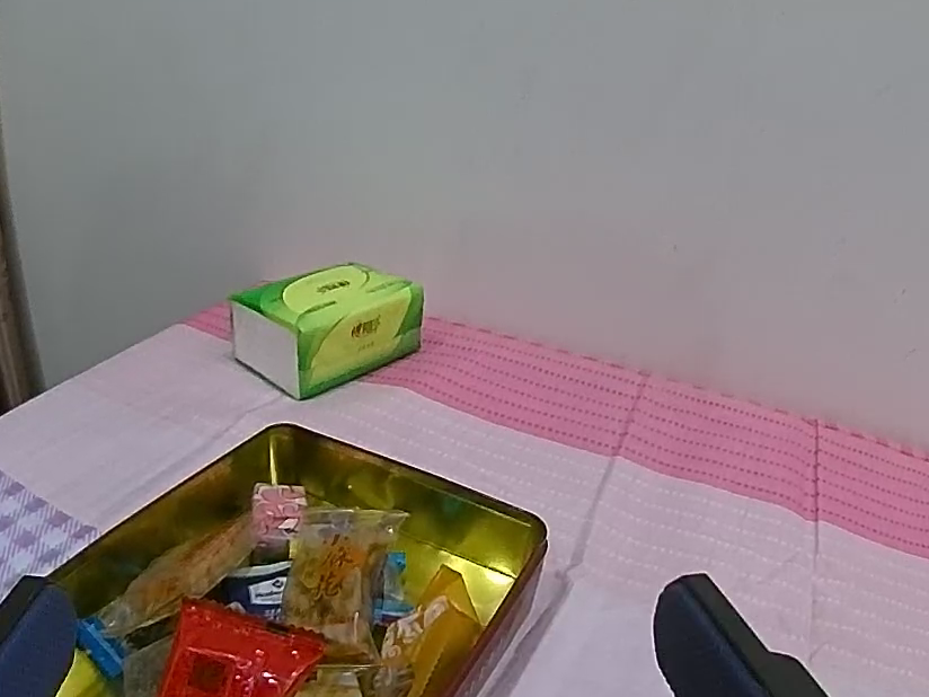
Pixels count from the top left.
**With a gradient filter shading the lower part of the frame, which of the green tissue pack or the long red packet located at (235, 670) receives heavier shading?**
the long red packet

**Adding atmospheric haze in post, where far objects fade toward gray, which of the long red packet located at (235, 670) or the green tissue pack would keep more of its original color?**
the long red packet

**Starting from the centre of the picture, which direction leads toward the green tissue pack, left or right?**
left

